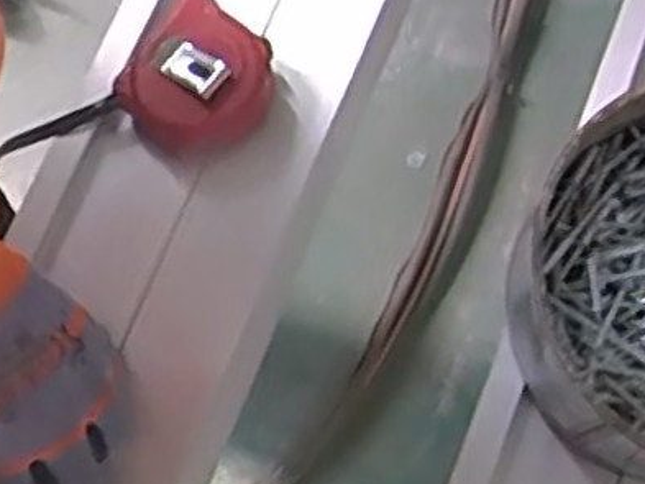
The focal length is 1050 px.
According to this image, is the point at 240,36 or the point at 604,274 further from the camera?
the point at 240,36

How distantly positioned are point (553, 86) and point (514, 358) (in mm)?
712

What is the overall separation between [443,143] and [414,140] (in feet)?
0.123

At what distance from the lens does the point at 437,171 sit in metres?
1.165

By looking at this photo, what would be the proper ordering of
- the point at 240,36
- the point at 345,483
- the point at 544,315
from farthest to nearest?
1. the point at 345,483
2. the point at 240,36
3. the point at 544,315

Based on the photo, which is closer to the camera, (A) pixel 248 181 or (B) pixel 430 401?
(A) pixel 248 181

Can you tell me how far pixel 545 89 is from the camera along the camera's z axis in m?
1.139

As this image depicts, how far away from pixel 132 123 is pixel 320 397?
0.587m

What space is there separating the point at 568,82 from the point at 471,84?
12.6cm

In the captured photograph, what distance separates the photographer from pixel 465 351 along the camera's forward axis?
1.076m

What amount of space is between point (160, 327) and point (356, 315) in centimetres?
61.2

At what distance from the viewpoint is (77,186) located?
527 millimetres

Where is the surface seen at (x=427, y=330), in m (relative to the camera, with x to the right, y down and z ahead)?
(0.110, 0.093, 1.097)

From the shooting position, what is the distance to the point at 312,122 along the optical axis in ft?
1.786

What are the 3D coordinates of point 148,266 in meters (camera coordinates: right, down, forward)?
(-0.085, 0.012, 0.524)

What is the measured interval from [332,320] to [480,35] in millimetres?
372

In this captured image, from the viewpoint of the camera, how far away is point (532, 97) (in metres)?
1.146

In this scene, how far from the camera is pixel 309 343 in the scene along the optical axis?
1.099 m

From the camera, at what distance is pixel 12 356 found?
431 mm

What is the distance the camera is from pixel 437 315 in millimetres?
1097

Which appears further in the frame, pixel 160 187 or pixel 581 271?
pixel 160 187

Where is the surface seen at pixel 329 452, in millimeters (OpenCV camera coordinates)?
(7, 212, 1054)

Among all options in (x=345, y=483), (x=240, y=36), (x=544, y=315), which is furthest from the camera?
(x=345, y=483)
